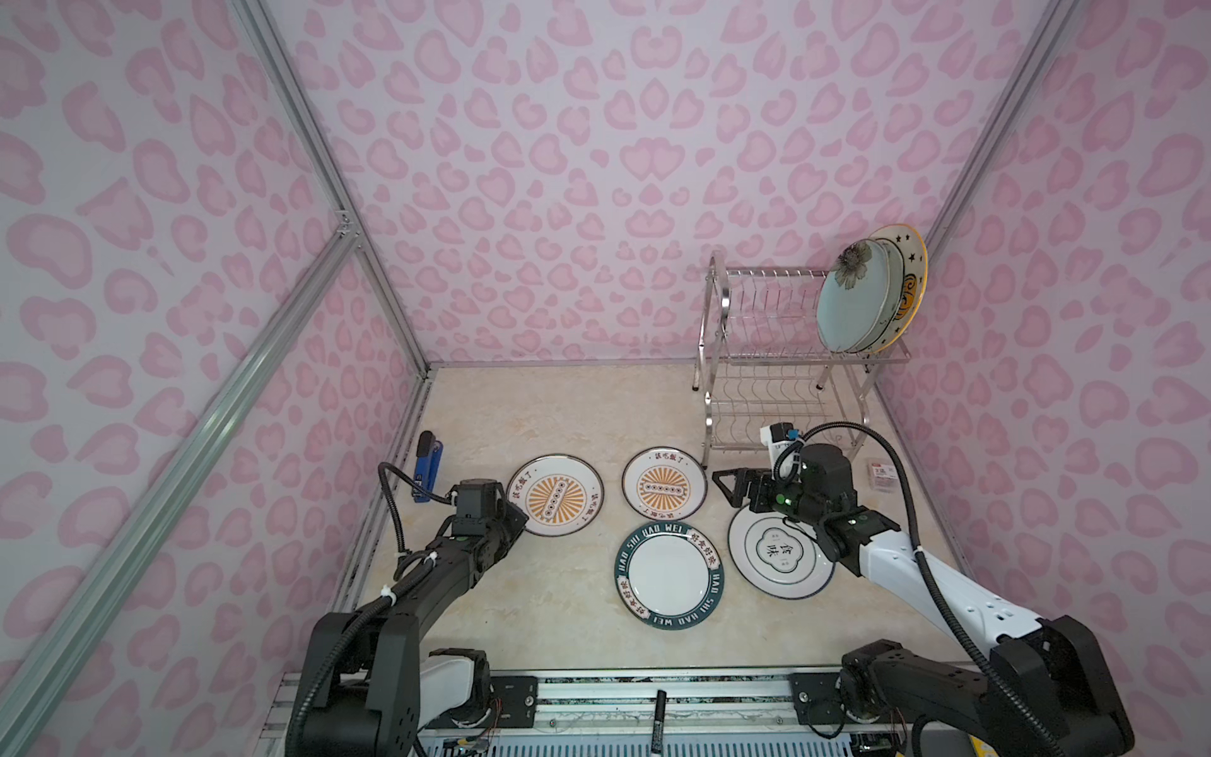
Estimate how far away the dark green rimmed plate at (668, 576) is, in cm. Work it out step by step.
Endpoints: (614, 576), (723, 576)
Physical size ≈ 20.1 cm
Size in the image = 723 − 614 = 109 px
Focal length ≈ 470 px
Distance = focal length × physical size / size in the image = 470 × 20.1 / 109 = 86.7 cm
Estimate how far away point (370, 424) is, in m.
1.052
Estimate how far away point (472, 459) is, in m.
1.049
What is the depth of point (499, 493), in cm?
74.8
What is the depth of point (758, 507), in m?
0.746
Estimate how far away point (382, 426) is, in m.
1.099
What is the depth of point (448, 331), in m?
1.190
